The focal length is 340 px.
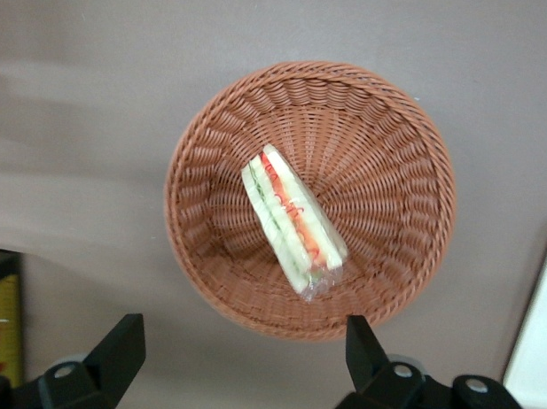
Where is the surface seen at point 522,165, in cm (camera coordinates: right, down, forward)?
(27.5, -4.3, 37.8)

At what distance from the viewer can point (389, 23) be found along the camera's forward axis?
0.353 m

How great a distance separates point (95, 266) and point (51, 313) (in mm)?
100

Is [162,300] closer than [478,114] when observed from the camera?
No

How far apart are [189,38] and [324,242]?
0.259 metres

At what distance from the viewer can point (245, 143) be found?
14.81 inches

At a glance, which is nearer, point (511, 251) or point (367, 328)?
point (367, 328)

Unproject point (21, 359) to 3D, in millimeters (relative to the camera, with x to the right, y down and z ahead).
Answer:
(-350, 216, 472)

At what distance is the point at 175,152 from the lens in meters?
0.342

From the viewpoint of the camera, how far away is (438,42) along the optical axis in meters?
0.354

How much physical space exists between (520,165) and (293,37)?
11.20 inches

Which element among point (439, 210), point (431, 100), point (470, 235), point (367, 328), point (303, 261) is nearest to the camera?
point (367, 328)

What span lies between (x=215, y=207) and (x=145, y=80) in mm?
161

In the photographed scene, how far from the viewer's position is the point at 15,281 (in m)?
0.436

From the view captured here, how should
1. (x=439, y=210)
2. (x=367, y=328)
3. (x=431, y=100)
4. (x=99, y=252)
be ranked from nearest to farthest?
(x=367, y=328), (x=439, y=210), (x=431, y=100), (x=99, y=252)

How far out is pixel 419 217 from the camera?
365mm

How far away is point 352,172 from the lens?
0.373 m

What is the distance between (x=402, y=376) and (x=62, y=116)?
1.428ft

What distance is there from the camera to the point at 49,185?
0.416 meters

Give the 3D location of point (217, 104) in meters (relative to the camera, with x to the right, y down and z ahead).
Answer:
(-0.053, -0.096, 0.328)

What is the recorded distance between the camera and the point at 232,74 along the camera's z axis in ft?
1.225

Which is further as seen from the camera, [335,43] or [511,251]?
[511,251]

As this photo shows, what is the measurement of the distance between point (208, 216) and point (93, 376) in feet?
0.954
